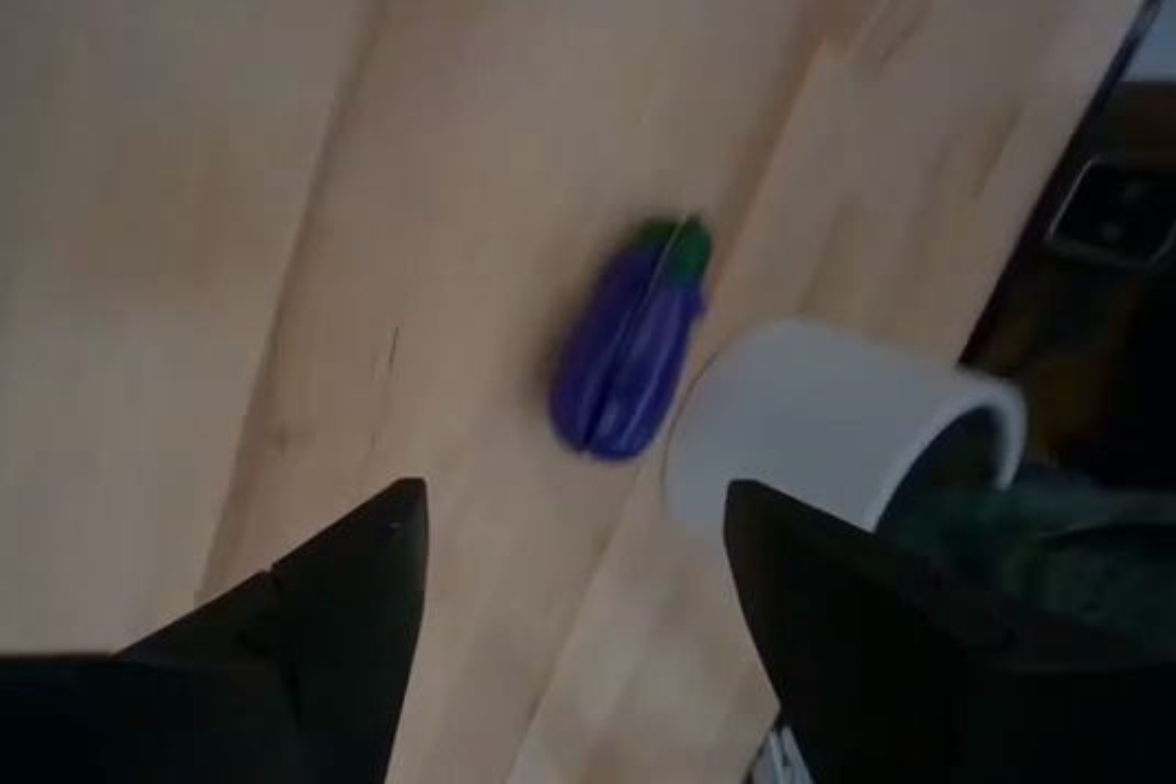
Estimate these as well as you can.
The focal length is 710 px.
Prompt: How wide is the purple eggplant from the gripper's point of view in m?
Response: 0.031 m.

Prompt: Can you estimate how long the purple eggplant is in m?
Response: 0.071 m.

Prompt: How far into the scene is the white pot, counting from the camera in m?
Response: 0.215 m.

